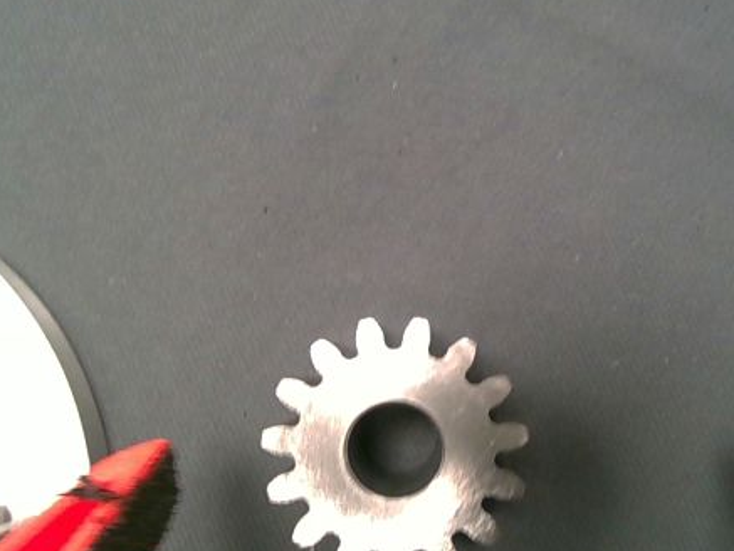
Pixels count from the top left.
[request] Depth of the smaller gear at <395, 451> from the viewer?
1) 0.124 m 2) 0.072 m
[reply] 1) 0.124 m
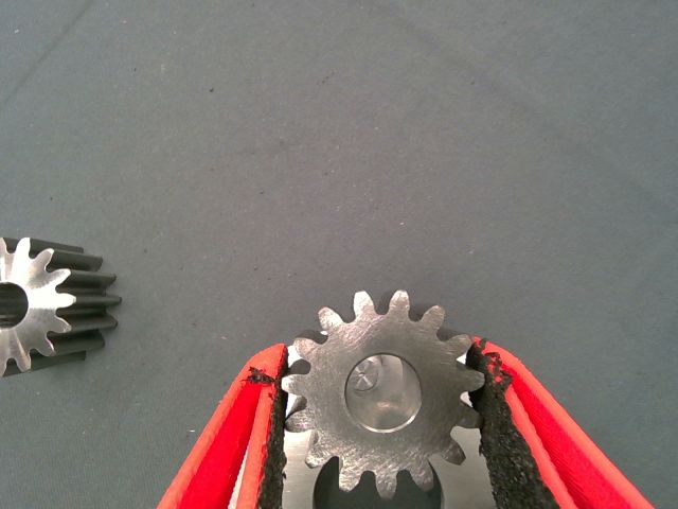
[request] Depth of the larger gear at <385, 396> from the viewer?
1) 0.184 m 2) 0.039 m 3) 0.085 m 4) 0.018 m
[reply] 3) 0.085 m
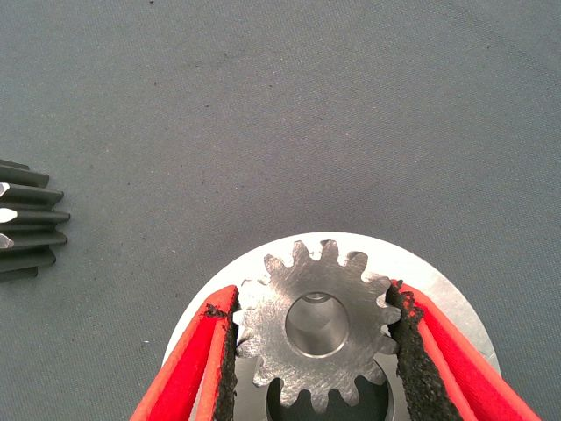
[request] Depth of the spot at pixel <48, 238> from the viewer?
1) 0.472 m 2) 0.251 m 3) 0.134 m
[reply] 3) 0.134 m
